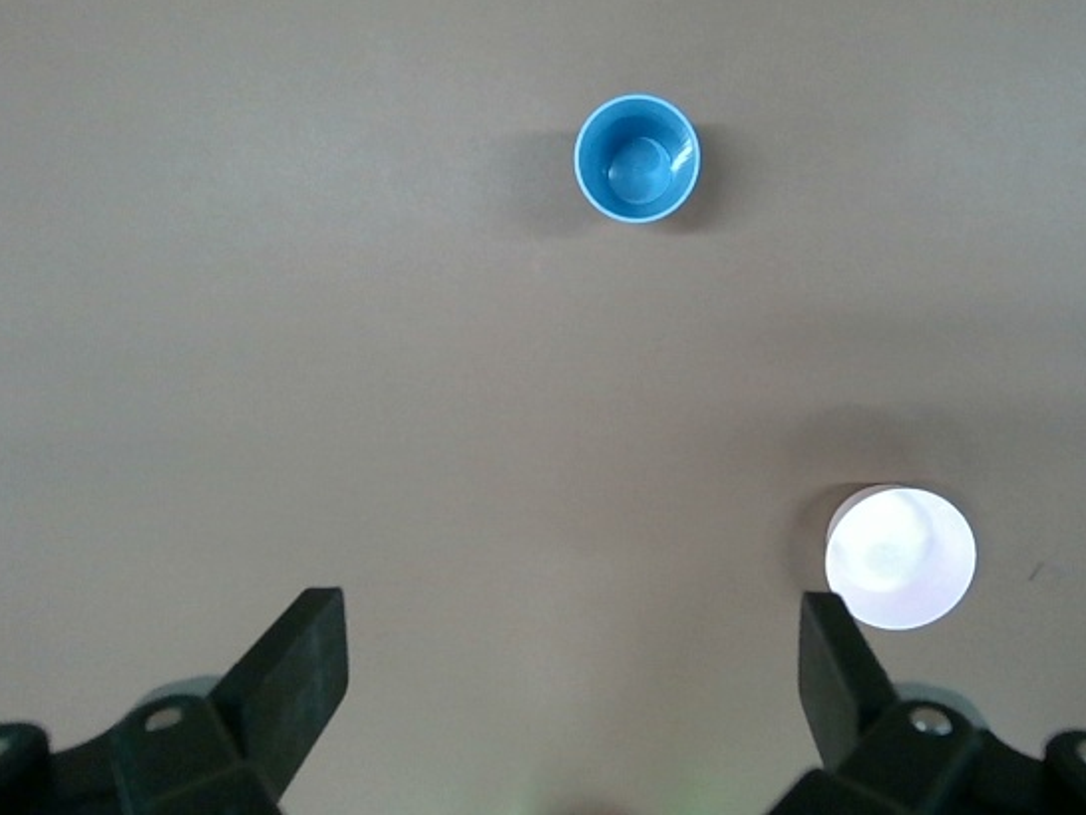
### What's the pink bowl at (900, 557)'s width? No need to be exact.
About 121mm

